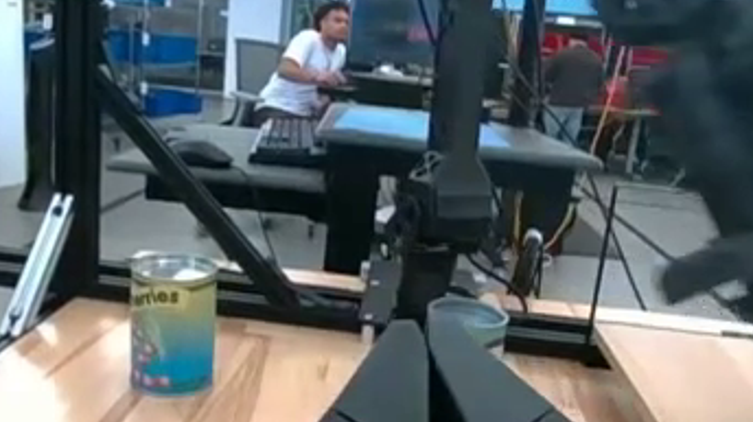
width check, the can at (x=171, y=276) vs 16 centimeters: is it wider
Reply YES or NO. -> NO.
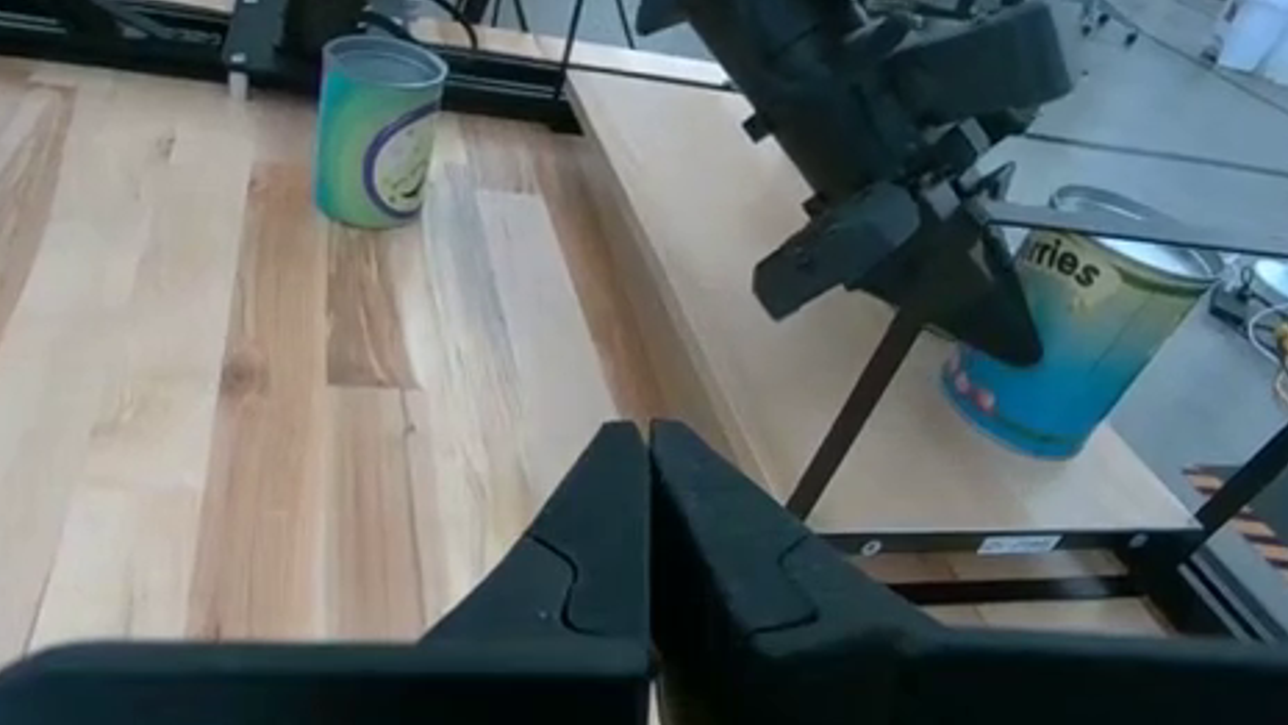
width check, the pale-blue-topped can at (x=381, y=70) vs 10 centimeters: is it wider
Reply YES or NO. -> NO.
